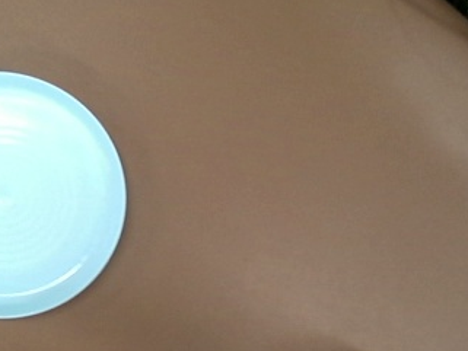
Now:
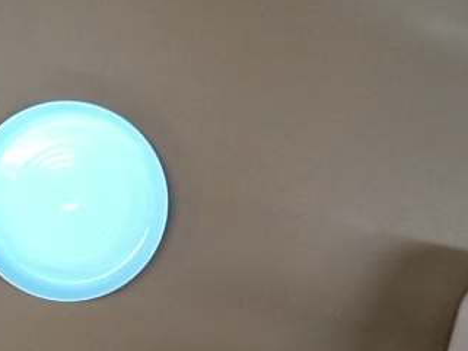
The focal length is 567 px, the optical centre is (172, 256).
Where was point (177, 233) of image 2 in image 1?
[117, 272]
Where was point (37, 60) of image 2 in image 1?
[20, 20]
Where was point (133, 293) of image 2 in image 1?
[45, 323]
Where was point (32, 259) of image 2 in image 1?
out of view
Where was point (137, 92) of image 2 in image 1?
[124, 98]
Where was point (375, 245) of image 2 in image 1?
[323, 348]
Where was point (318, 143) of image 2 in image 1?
[300, 221]
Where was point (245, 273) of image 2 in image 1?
[179, 337]
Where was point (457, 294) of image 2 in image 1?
out of view
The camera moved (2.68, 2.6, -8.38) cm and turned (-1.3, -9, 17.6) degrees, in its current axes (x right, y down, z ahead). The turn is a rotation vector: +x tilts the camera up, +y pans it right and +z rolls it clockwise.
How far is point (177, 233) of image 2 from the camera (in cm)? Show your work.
Match in image 1: (117, 272)
Lens distortion: small
Without the rotation = (117, 272) rotated by (1.3, 9, -17.6) degrees = (210, 262)
Disparity in x = 210 − 177 = 33 px
Pixels from centre = 210 − 172 = 38 px
Depth = (focal length × move right − pixels from centre × move ahead) / disparity = (567 × 2.68 − 38 × (-8.38)) / 33 = (1519.56 − (-318.44)) / 33 = 1838 / 33 = 55.7 cm
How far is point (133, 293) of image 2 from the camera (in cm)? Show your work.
Match in image 1: (45, 323)
Lens distortion: small
Without the rotation = (45, 323) rotated by (1.3, 9, -17.6) degrees = (158, 330)
Disparity in y = 330 − 293 = 37 px
Pixels from centre = 330 − 256 = 74 px
Depth = (focal length × move down − pixels from centre × move ahead) / disparity = (567 × 2.6 − 74 × (-8.38)) / 37 = (1474.2 − (-620.12)) / 37 = 2094.32 / 37 = 56.6 cm
